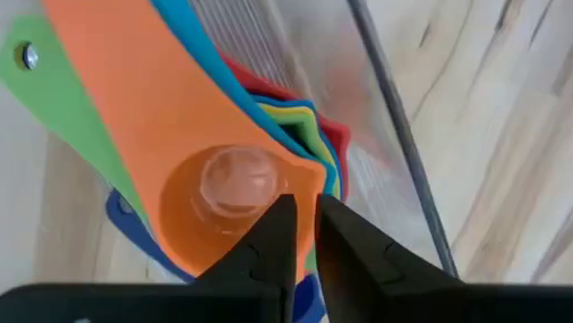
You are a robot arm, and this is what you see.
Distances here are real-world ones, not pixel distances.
distance from the spot at (407, 18) to the spot at (34, 316) is roughly 19.5cm
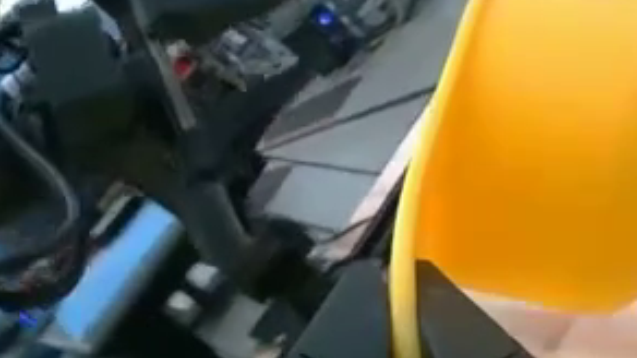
distance from the bowl seen at (561, 158) to the spot at (358, 88) is roughly 421.3cm
